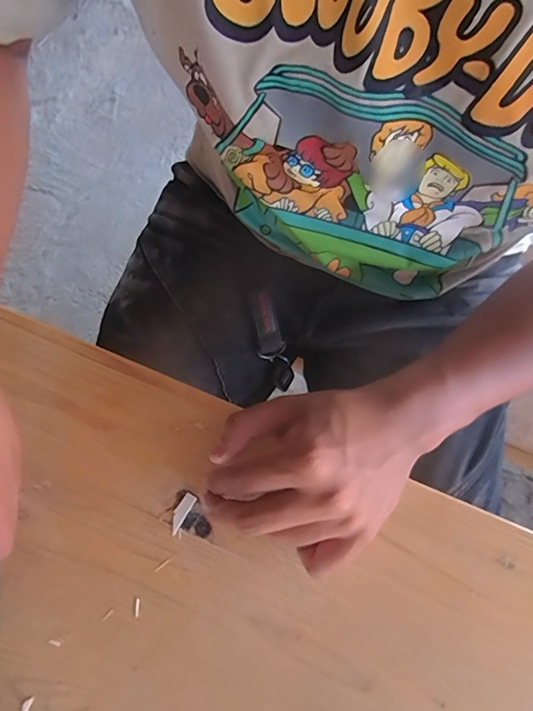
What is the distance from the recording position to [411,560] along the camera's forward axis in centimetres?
31.0

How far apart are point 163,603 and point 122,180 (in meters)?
1.272

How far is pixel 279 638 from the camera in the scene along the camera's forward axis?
29.2cm

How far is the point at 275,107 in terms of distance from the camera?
0.272m

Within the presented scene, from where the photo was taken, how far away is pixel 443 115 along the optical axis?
0.243 meters

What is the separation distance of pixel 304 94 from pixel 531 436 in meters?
0.502

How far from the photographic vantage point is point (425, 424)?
30.3 cm

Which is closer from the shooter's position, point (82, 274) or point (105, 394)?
point (105, 394)

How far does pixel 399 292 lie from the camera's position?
40.4 cm

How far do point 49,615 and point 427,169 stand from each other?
383 millimetres

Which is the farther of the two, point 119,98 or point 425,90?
point 119,98

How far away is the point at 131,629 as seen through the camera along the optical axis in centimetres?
29.2

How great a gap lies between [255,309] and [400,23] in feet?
0.914

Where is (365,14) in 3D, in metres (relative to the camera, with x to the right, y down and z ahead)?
(0.045, -0.154, 0.200)

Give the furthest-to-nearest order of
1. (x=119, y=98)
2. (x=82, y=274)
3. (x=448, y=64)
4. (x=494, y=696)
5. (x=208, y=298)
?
(x=119, y=98), (x=82, y=274), (x=208, y=298), (x=494, y=696), (x=448, y=64)

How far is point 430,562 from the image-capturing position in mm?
310

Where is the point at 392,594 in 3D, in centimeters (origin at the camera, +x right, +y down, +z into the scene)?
(8.6, 16.4, 30.4)

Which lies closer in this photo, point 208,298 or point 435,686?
point 435,686

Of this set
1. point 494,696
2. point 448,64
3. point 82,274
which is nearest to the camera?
point 448,64

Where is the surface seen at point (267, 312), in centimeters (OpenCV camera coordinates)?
(0.1, -4.4, 45.6)

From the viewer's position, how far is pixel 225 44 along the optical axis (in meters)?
0.237

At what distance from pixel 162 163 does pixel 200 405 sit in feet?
3.880

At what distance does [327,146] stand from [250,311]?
19.3 cm
